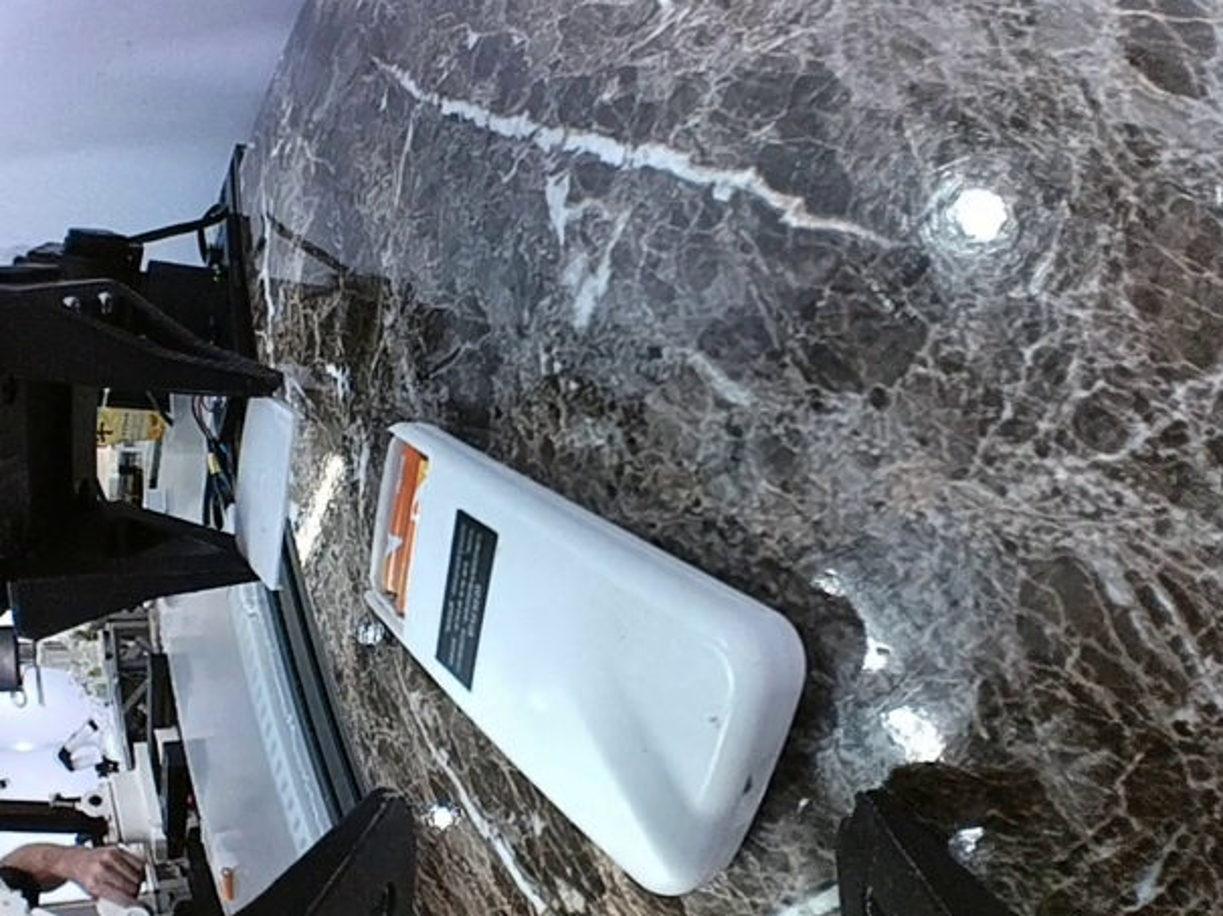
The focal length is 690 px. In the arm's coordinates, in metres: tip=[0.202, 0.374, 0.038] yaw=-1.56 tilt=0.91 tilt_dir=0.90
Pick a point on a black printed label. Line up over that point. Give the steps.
Black printed label: at (474, 546)
Spot straight below the gripper: (672, 812)
Error right in the image ≈ -0.056 m
Error up in the image ≈ 0.042 m
Image right, in the arm's axes = (cos(yaw), sin(yaw)) = (cos(-1.56), sin(-1.56)) = (0.011, -1.000)
Image up, in the arm's axes = (-sin(yaw), cos(yaw)) = (1.000, 0.011)
Move = error right × image right + error up × image up = -0.056 × (0.011, -1.000) + 0.042 × (1.000, 0.011) = (0.041, 0.056) m
Goal = tip + move = (0.202, 0.374) + (0.041, 0.056) = (0.243, 0.430) m
Length of the move = √(0.041² + 0.056²) = 0.069 m
Lined up before the move (within 0.02 m)? 0.069 ≥ 0.02, so no
